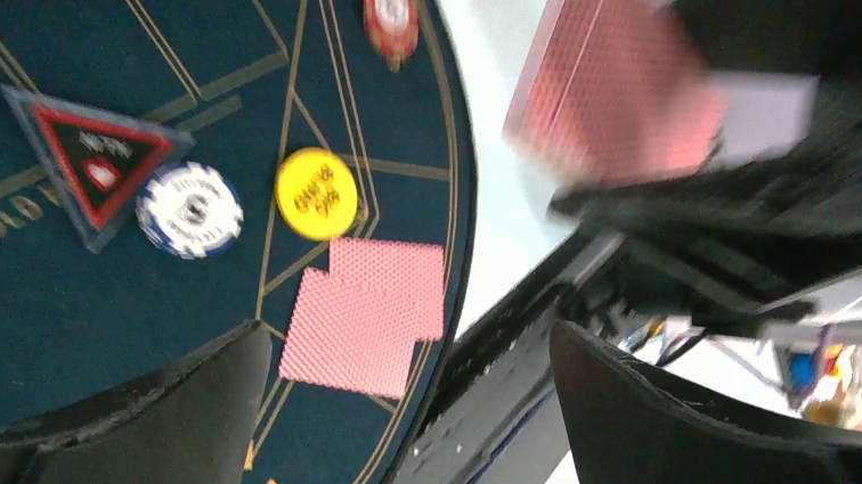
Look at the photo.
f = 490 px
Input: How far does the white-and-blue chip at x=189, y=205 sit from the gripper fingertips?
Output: 12.8 centimeters away.
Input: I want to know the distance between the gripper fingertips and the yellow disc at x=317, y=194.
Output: approx 15.9 centimeters
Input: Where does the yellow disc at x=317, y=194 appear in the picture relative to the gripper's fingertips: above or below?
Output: In the picture, the yellow disc at x=317, y=194 is above the gripper's fingertips.
